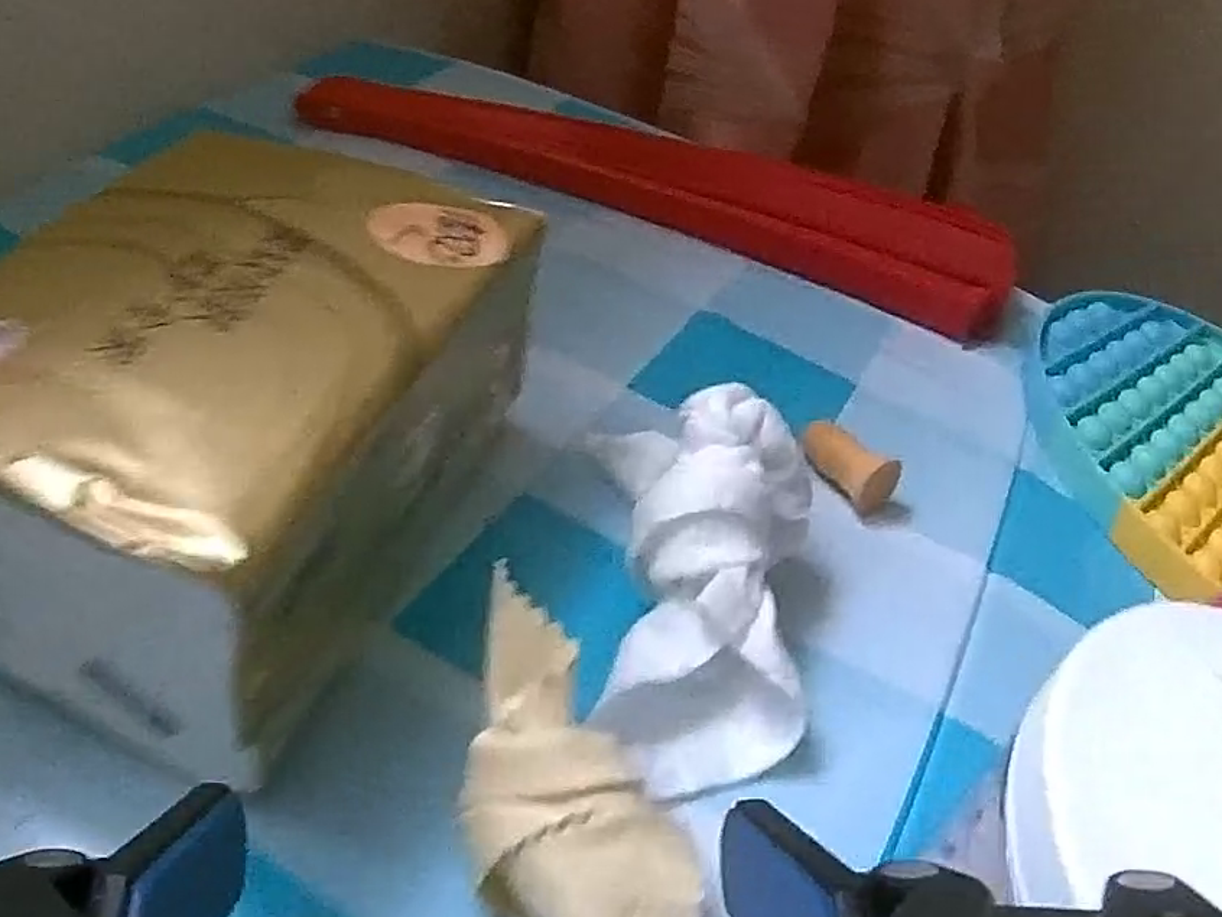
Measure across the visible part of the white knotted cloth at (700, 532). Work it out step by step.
Real span: about 8.2 cm
Opposite edges: (699, 393), (703, 790)
Span in the image = sqrt((703 - 699)^2 + (790 - 393)^2) = 397 px
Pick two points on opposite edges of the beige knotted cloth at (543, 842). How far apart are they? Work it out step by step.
Real span: about 3.1 cm
Opposite edges: (477, 863), (659, 807)
Span in the image = sqrt((659 - 477)^2 + (863 - 807)^2) = 190 px
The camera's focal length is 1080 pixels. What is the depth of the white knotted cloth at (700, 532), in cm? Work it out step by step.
Depth = focal length * real span / span in the image = 1080 * 8.2 / 397 = 22.3 cm
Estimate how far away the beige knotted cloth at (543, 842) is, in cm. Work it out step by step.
Depth = focal length * real span / span in the image = 1080 * 3.1 / 190 = 17.6 cm
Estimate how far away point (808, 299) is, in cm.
34.2
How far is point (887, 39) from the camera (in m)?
0.485
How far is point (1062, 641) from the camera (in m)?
0.245
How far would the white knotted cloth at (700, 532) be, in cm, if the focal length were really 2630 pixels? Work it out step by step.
Depth = focal length * real span / span in the image = 2630 * 8.2 / 397 = 54.3 cm
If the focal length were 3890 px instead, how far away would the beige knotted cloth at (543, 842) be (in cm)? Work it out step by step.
Depth = focal length * real span / span in the image = 3890 * 3.1 / 190 = 63.5 cm
